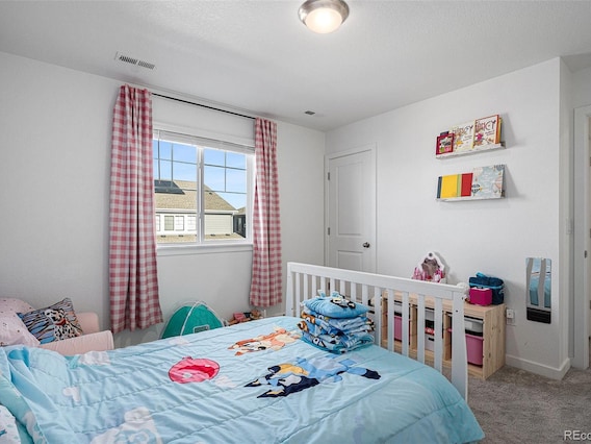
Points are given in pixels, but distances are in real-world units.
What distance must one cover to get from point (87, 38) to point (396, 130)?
295 centimetres

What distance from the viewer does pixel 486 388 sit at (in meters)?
2.39

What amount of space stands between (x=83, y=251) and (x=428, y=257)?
10.5 ft

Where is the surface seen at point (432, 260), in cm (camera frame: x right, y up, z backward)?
(139, -39, -326)

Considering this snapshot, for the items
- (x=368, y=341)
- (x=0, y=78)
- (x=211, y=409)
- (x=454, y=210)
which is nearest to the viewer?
(x=211, y=409)

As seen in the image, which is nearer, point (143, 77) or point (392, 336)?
point (392, 336)

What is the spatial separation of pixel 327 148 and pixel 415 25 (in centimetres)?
242

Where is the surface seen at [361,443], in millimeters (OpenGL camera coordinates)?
(225, -751, -1093)

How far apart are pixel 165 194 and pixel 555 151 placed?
347cm

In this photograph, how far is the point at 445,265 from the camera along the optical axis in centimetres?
319

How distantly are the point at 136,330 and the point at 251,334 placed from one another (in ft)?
4.92

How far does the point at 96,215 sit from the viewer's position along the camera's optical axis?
9.20 ft

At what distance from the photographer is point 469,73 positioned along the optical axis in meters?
2.78

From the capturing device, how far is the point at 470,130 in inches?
117

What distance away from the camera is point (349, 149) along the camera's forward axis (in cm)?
417

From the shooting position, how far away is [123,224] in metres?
2.83

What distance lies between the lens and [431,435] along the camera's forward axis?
4.09 feet

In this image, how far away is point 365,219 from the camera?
396 cm

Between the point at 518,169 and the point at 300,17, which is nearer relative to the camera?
the point at 300,17

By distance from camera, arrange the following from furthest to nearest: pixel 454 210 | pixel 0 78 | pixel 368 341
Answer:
1. pixel 454 210
2. pixel 0 78
3. pixel 368 341

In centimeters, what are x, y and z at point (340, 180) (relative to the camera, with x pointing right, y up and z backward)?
(60, 55, -428)

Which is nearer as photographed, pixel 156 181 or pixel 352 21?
pixel 352 21

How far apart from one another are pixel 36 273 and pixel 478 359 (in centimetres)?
358
